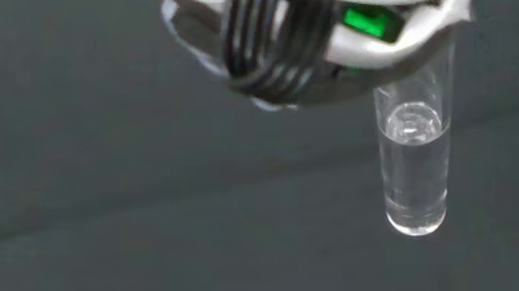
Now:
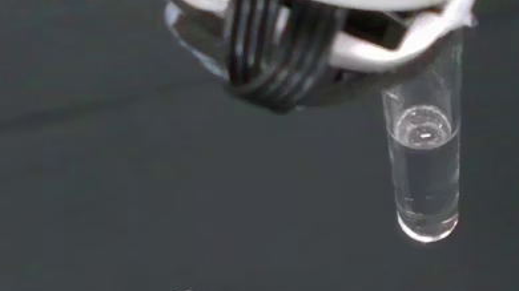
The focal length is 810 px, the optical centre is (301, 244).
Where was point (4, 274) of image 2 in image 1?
out of view
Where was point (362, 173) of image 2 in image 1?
out of view
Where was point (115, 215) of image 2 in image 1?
[387, 253]
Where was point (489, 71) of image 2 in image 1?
out of view
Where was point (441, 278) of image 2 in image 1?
out of view
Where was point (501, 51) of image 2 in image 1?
out of view
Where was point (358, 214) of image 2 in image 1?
out of view
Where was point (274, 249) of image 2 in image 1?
out of view
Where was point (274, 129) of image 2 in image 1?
out of view
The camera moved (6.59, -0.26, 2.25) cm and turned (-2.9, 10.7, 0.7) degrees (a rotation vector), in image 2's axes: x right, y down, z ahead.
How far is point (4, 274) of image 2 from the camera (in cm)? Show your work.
Match in image 1: out of view, so can't triangulate
Depth ≈ 43.3 cm
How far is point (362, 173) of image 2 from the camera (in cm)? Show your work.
Match in image 1: out of view, so can't triangulate
Depth ≈ 48.6 cm
